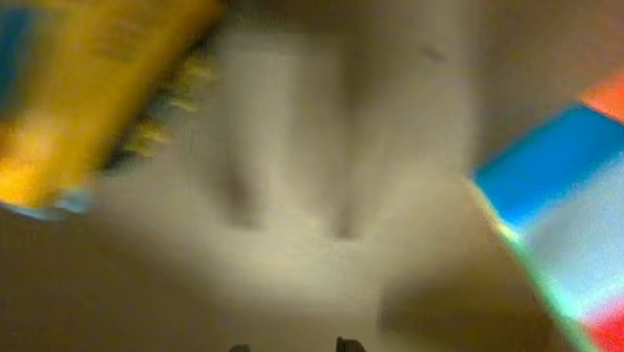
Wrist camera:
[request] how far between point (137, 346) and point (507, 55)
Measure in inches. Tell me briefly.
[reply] Estimated: 4.4 in.
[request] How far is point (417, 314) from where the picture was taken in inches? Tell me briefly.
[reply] I'd estimate 4.7 in.
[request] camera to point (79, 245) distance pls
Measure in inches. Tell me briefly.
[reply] 4.6 in, roughly.
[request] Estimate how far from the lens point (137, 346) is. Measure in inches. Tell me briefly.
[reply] That's 5.0 in.
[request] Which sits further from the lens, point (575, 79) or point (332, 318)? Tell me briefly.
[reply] Point (332, 318).
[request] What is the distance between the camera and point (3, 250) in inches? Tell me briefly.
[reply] Depth: 4.7 in.
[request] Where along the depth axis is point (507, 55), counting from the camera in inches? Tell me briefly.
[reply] It's roughly 3.9 in from the lens.
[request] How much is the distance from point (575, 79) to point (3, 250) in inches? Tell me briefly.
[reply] I get 5.3 in.
